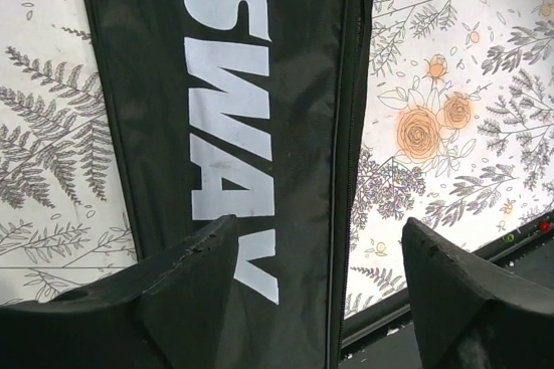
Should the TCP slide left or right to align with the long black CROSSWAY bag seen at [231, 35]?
left

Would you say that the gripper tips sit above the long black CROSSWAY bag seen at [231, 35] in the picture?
no

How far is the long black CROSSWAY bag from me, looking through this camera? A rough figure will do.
23 centimetres

